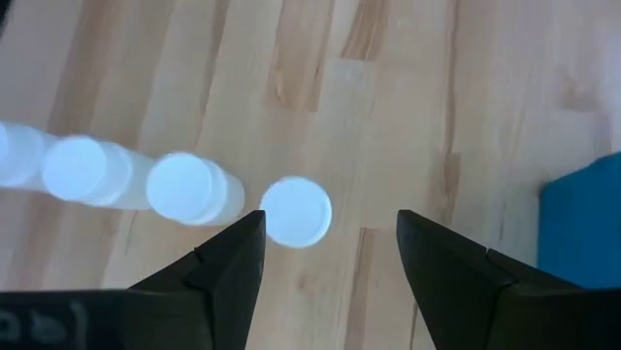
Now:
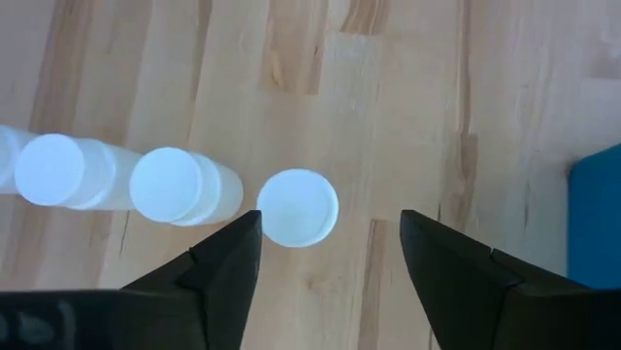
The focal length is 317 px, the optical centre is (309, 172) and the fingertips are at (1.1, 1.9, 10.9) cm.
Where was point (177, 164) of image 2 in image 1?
[191, 168]
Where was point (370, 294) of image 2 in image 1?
[357, 295]
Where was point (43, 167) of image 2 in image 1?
[68, 166]
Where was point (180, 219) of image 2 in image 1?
[191, 218]
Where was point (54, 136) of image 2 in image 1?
[81, 138]
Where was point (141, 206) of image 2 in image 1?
[156, 204]
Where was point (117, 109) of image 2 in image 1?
[132, 115]
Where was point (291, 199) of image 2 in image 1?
[290, 203]
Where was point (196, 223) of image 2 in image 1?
[202, 223]
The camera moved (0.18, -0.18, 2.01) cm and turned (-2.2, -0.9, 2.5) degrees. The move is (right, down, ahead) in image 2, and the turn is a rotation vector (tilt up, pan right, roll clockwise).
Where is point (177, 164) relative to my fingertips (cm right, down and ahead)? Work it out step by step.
Match in image 1: (191, 168)
Lens distortion: small
With the camera's turn undone = (191, 168) rotated by (2.2, 0.9, -2.5) degrees = (196, 161)
Shift in x = 196 - 177 = 19 px
Pixels from centre = 196 - 309 = -113 px
Depth = (focal length * move right - pixels from centre * move ahead) / shift = (317 * 0.18 - (-113) * 2.01) / 19 = (57.06 - (-227.13)) / 19 = 284.19 / 19 = 15.0 cm
Right of the camera = (x - centre x) * depth / focal length = (177 - 309) * 15.0 / 317 = -6.2 cm
Down from the camera = (y - centre y) * depth / focal length = (164 - 172) * 15.0 / 317 = -0.4 cm
Offset = (right, down, depth) - fingertips = (-6.2, -0.4, 15.0) - (1.1, 1.9, 10.9) = (-7.3, -2.3, 4.1) cm
If I closed now, would that point be between the fingertips? no
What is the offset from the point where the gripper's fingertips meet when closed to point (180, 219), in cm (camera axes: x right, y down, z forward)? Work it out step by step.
Match in image 1: (191, 218)
Lens distortion: small
With the camera's turn undone = (191, 218) rotated by (2.2, 0.9, -2.5) degrees = (199, 210)
Shift in x = 199 - 180 = 19 px
Pixels from centre = 199 - 309 = -110 px
Depth = (focal length * move right - pixels from centre * move ahead) / shift = (317 * 0.18 - (-110) * 2.01) / 19 = (57.06 - (-221.1)) / 19 = 278.16 / 19 = 14.6 cm
Right of the camera = (x - centre x) * depth / focal length = (180 - 309) * 14.6 / 317 = -5.9 cm
Down from the camera = (y - centre y) * depth / focal length = (219 - 172) * 14.6 / 317 = 2.2 cm
Offset = (right, down, depth) - fingertips = (-5.9, 2.2, 14.6) - (1.1, 1.9, 10.9) = (-7.0, 0.3, 3.7) cm
If I closed now, would that point be between the fingertips? no
